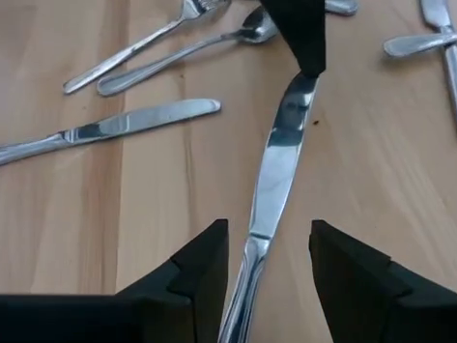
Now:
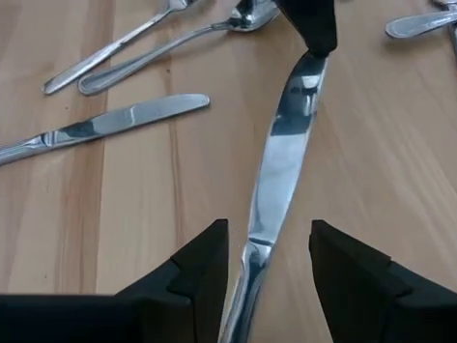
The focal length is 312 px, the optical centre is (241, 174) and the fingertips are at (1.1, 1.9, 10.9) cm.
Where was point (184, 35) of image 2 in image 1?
[196, 43]
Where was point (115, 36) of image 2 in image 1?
[131, 40]
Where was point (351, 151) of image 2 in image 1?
[347, 156]
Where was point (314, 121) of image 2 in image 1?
[306, 134]
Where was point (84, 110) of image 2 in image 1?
[102, 110]
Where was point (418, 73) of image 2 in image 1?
[411, 89]
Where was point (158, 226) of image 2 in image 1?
[174, 222]
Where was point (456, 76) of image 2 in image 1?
[444, 93]
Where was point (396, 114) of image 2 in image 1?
[389, 125]
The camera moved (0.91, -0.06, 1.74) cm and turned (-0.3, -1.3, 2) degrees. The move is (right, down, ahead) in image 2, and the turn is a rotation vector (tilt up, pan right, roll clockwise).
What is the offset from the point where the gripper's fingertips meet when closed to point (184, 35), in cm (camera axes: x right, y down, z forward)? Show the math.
Same point in image 1: (196, 43)
Lens distortion: small
With the camera's turn undone = (196, 43) rotated by (0.3, 1.3, -2) degrees = (199, 43)
Disparity in x = 199 - 184 = 15 px
Pixels from centre = 199 - 241 = -42 px
Depth = (focal length * move right - pixels from centre * move ahead) / disparity = (312 * 0.91 - (-42) * 1.74) / 15 = (283.92 - (-73.08)) / 15 = 357 / 15 = 23.8 cm
Right of the camera = (x - centre x) * depth / focal length = (184 - 241) * 23.8 / 312 = -4.3 cm
Down from the camera = (y - centre y) * depth / focal length = (35 - 174) * 23.8 / 312 = -10.6 cm
From the fingertips = (right, down, depth) - fingertips = (-4.3, -10.6, 23.8) - (1.1, 1.9, 10.9) = (-5.4, -12.5, 12.9) cm
Would closing now pinch that exact spot? no
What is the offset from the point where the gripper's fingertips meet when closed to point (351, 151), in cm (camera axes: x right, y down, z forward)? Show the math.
Same point in image 1: (347, 156)
Lens distortion: small
With the camera's turn undone = (347, 156) rotated by (0.3, 1.3, -2) degrees = (354, 150)
Disparity in x = 354 - 351 = 3 px, too small to triangulate
Depth: about 17.3 cm
Right of the camera = (x - centre x) * depth / focal length = (351 - 241) * 17.3 / 312 = 6.1 cm
Down from the camera = (y - centre y) * depth / focal length = (151 - 174) * 17.3 / 312 = -1.3 cm
From the fingertips = (right, down, depth) - fingertips = (6.1, -1.3, 17.3) - (1.1, 1.9, 10.9) = (5.0, -3.2, 6.4) cm
Would closing now pinch that exact spot? no
